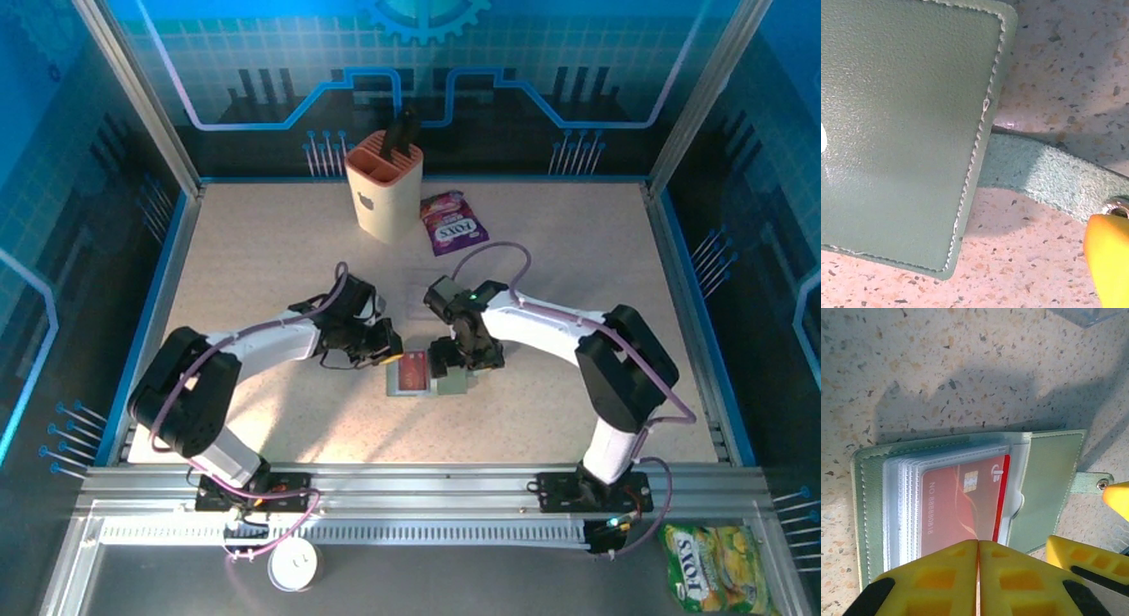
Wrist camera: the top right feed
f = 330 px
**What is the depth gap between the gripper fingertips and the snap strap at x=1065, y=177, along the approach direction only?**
19 mm.

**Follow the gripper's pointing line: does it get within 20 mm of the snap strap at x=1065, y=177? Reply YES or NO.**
NO.

